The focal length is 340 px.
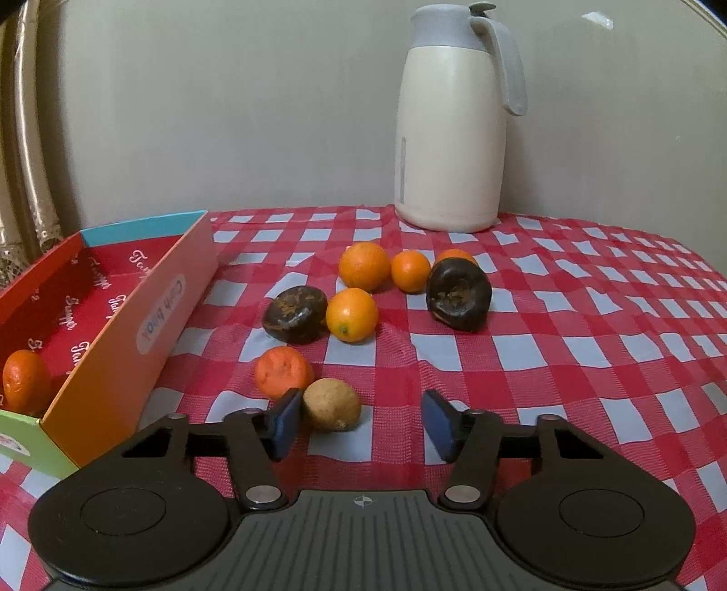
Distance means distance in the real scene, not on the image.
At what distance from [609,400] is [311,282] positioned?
0.23 m

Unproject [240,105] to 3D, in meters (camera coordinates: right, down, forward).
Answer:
(-0.177, -0.303, 0.402)

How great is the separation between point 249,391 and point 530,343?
177mm

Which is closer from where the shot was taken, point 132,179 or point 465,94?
point 465,94

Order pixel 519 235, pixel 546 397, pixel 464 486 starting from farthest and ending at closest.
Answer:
pixel 519 235 → pixel 546 397 → pixel 464 486

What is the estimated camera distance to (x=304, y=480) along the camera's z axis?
13.2 cm

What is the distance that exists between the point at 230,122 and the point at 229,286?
1.018ft

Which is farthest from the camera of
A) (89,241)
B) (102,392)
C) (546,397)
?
(89,241)

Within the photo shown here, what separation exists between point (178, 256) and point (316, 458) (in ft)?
0.54

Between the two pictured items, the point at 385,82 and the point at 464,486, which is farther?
the point at 385,82

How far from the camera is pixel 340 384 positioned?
153mm

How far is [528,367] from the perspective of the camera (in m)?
0.19

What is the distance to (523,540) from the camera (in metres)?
0.04

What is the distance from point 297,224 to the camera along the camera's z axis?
387mm

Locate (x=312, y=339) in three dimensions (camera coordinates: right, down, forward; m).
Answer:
(-0.031, 0.015, 0.208)

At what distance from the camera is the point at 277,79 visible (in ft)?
1.25

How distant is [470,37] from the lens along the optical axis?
0.24 meters

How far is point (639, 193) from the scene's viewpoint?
0.42m

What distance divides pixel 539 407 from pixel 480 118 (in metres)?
0.28

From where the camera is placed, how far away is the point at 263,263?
0.30 meters

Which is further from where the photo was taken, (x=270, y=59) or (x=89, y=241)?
(x=270, y=59)

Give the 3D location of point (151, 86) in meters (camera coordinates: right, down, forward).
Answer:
(-0.339, -0.365, 0.371)

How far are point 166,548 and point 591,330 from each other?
0.27 m
